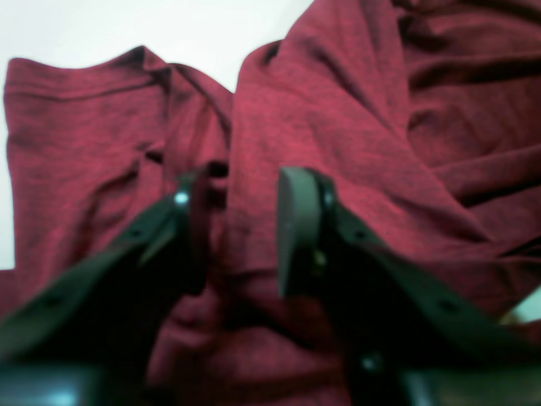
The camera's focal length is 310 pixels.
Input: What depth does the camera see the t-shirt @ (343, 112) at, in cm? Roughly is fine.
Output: roughly 15 cm
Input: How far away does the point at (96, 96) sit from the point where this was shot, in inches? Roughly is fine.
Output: roughly 6 in
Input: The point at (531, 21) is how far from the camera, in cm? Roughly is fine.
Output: roughly 25 cm
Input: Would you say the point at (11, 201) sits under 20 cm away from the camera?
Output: yes
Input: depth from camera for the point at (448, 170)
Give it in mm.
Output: roughly 163 mm
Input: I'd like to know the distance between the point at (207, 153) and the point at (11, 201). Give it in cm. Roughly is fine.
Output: roughly 10 cm
